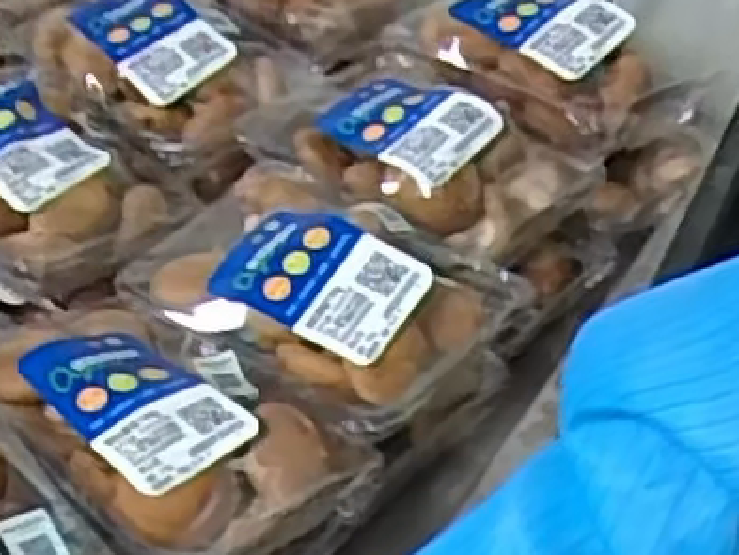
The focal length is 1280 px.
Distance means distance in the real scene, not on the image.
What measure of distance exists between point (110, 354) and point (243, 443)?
84mm

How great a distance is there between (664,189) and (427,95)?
195mm

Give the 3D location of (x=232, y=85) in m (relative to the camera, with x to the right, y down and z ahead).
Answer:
(-0.085, -0.119, 0.798)

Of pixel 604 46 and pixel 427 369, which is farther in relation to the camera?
pixel 604 46

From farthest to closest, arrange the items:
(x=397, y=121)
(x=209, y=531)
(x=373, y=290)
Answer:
(x=397, y=121) → (x=373, y=290) → (x=209, y=531)

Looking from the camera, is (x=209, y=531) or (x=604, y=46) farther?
(x=604, y=46)

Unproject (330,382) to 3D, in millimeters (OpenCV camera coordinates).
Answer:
(-18, 48, 588)

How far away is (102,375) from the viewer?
0.565m

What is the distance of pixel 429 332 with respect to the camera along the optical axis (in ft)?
2.035

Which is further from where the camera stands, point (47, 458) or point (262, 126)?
point (262, 126)

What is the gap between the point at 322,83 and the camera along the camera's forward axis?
2.727ft

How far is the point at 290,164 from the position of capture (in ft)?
2.423

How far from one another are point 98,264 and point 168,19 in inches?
8.06

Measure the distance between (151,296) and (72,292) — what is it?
86 mm

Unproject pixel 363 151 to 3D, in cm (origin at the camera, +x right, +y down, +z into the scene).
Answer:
(-0.3, -7.2, 72.9)

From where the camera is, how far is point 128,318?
0.633 m

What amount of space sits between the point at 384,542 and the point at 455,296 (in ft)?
0.514

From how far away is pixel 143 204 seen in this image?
0.723 m

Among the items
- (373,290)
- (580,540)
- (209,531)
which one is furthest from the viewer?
(373,290)

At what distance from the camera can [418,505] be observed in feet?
2.358

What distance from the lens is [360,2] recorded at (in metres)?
0.881

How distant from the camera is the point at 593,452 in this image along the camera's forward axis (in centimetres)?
33.1

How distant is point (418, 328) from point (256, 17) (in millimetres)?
328
